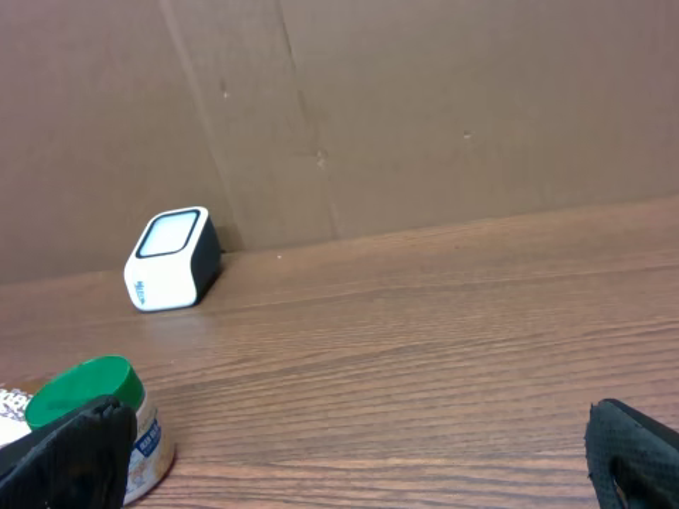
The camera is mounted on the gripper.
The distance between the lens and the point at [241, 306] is 22 in.
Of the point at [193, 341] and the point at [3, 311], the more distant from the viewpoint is the point at [3, 311].
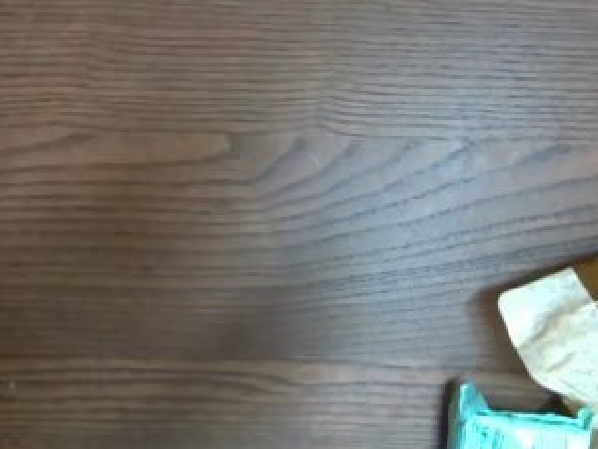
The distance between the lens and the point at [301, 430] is 14 in.
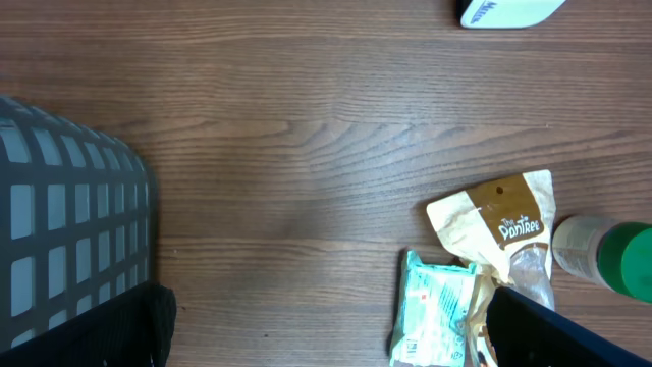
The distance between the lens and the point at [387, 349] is 14 in.
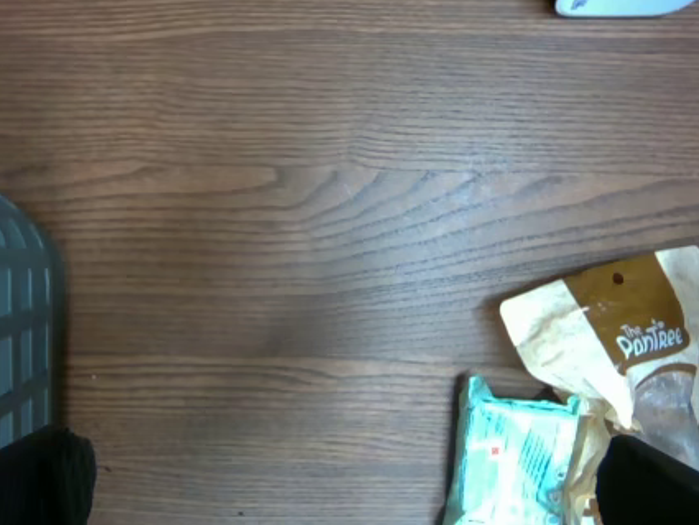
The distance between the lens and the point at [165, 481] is 14 in.
